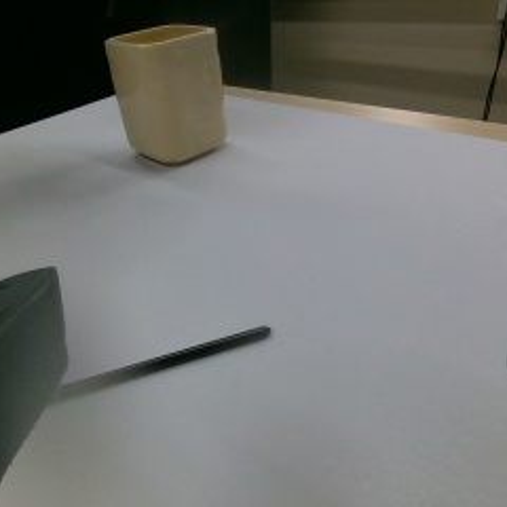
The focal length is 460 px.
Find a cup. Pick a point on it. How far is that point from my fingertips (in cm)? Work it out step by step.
Where the fingertips would meet: pixel (280, 279), depth ≈ 11.2 cm
Cup: pixel (170, 94), depth ≈ 39.8 cm
Forward = object depth - fingertip depth = 39.8 - 11.2 = 28.6 cm
Right of the fingertips ≈ -7.3 cm
Down from the fingertips ≈ -14.4 cm
Total distance = sqrt(forward^2 + right^2 + down^2) = sqrt(28.6^2 + (-7.3)^2 + (-14.4)^2) = 32.8 cm
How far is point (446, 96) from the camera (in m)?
1.467
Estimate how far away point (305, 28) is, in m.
1.656
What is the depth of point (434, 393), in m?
0.200
